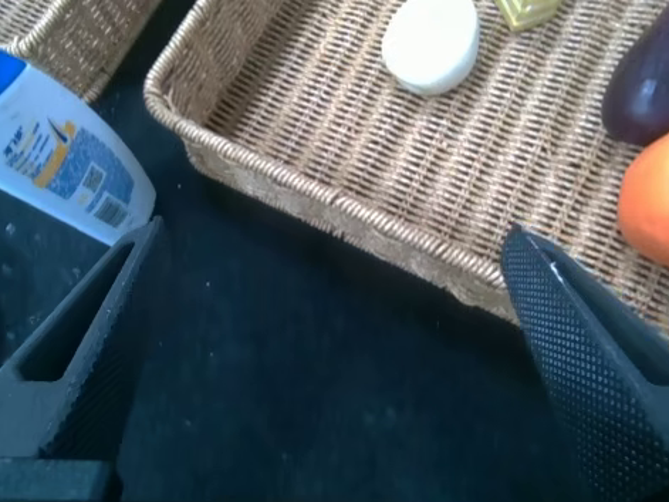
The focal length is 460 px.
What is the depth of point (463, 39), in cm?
27.2
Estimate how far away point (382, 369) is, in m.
0.27
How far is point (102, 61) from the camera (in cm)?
34.0
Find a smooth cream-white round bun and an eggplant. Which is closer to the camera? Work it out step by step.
Smooth cream-white round bun: pixel (432, 40), depth ≈ 27.7 cm
Eggplant: pixel (668, 70), depth ≈ 23.5 cm
Compare the depths: 23.5 < 27.7
Answer: eggplant
